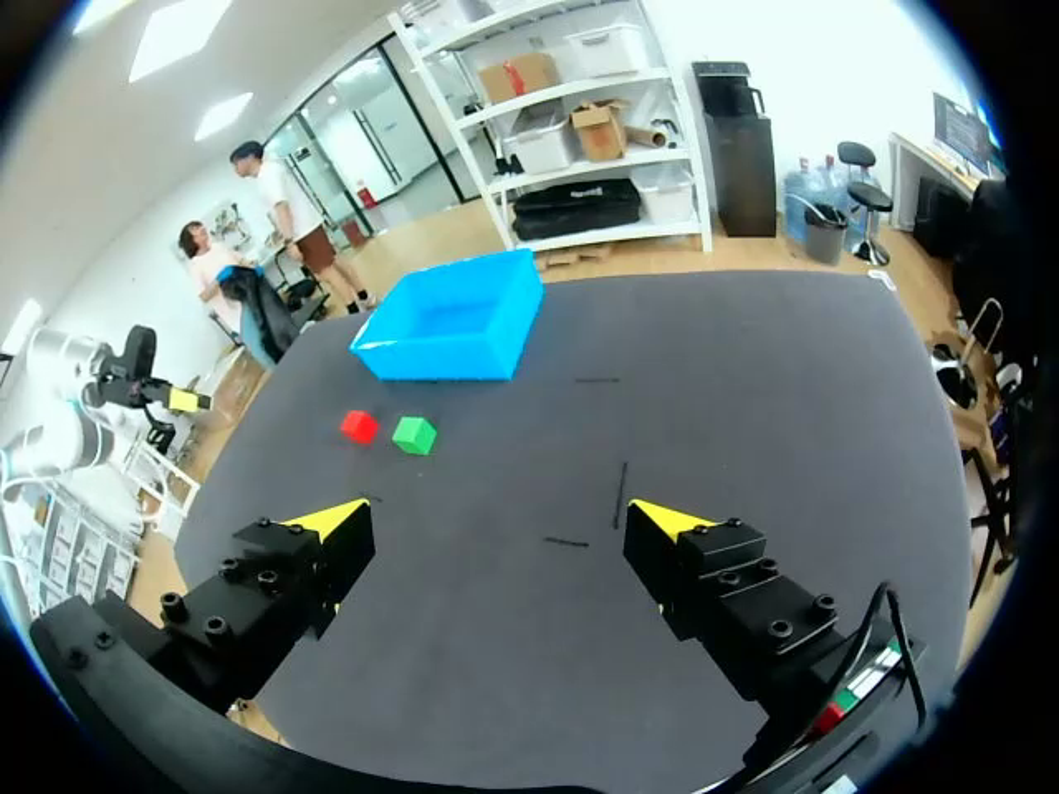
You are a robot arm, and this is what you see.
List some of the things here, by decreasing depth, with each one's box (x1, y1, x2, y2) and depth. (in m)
1. black bag: [513, 179, 640, 240], 1.718 m
2. white metal shelf: [520, 215, 702, 251], 1.582 m
3. clear plastic storage box: [505, 101, 579, 174], 1.307 m
4. white metal shelf: [488, 144, 688, 195], 1.252 m
5. cardboard box: [571, 99, 627, 162], 1.214 m
6. black cabinet: [705, 114, 776, 237], 1.112 m
7. blue plastic bin: [349, 250, 544, 380], 0.499 m
8. red cube: [341, 410, 379, 445], 0.402 m
9. green cube: [392, 417, 437, 455], 0.353 m

